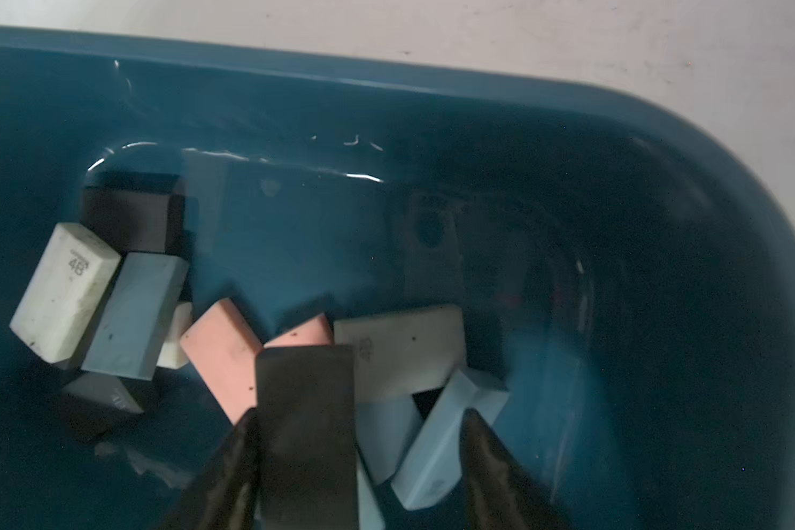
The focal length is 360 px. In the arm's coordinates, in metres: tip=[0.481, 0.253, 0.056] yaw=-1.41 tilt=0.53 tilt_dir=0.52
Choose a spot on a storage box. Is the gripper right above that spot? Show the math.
Storage box: at (672, 296)
Going straight down, the gripper lands at: (357, 430)
Error right in the image ≈ 0.077 m
Error up in the image ≈ 0.035 m
Image right, in the arm's axes = (cos(yaw), sin(yaw)) = (cos(-1.41), sin(-1.41)) = (0.160, -0.987)
Image up, in the arm's axes = (-sin(yaw), cos(yaw)) = (0.987, 0.160)
Move = error right × image right + error up × image up = 0.077 × (0.160, -0.987) + 0.035 × (0.987, 0.160) = (0.047, -0.070) m
Target = tip + move = (0.481, 0.253) + (0.047, -0.070) = (0.528, 0.183) m
Length of the move = √(0.047² + (-0.070)²) = 0.084 m
Lined up (within 0.02 m)? 0.084 ≥ 0.02, so no
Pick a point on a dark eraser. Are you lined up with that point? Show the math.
Dark eraser: at (306, 406)
Going straight down, the gripper lands at: (357, 430)
Error right in the image ≈ -0.010 m
Error up in the image ≈ 0.011 m
Image right, in the arm's axes = (cos(yaw), sin(yaw)) = (cos(-1.41), sin(-1.41)) = (0.160, -0.987)
Image up, in the arm's axes = (-sin(yaw), cos(yaw)) = (0.987, 0.160)
Move = error right × image right + error up × image up = -0.010 × (0.160, -0.987) + 0.011 × (0.987, 0.160) = (0.009, 0.012) m
Target = tip + move = (0.481, 0.253) + (0.009, 0.012) = (0.490, 0.265) m
Length of the move = √(0.009² + 0.012²) = 0.015 m
Lined up (within 0.02 m)? 0.015 < 0.02, so yes
